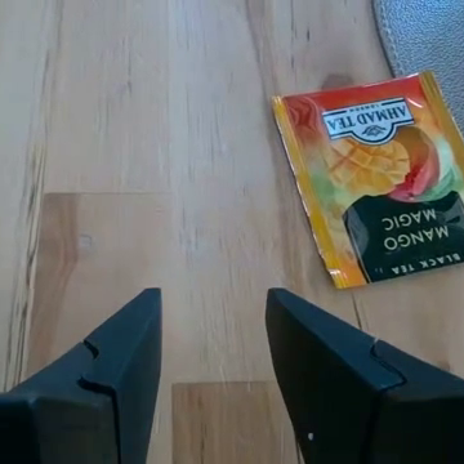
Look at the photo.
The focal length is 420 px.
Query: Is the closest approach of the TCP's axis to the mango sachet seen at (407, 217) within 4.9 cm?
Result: no
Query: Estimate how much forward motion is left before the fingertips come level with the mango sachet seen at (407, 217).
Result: about 4 cm
